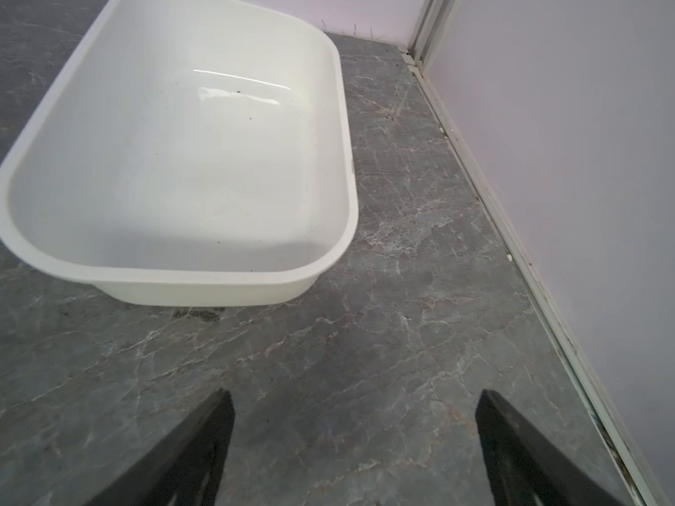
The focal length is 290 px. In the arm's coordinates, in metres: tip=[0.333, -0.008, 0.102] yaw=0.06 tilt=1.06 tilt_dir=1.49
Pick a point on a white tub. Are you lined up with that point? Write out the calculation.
White tub: pixel (189, 274)
Going straight down, the gripper lands at: (314, 423)
Gap right in the picture ~ -0.067 m
Gap up in the picture ~ 0.049 m
Picture right, in the arm's axes = (cos(yaw), sin(yaw)) = (cos(0.06), sin(0.06)) = (0.998, 0.060)
Picture up, in the arm's axes = (-sin(yaw), cos(yaw)) = (-0.060, 0.998)
Move = gap right * picture right + gap up * picture up = -0.067 * (0.998, 0.060) + 0.049 * (-0.060, 0.998) = (-0.070, 0.045) m
Target = tip + move = (0.333, -0.008) + (-0.070, 0.045) = (0.263, 0.037) m
Distance to move = sqrt((-0.070)**2 + 0.045**2) = 0.083 m
Lined up (within 0.02 m)? 0.083 >= 0.02, so no
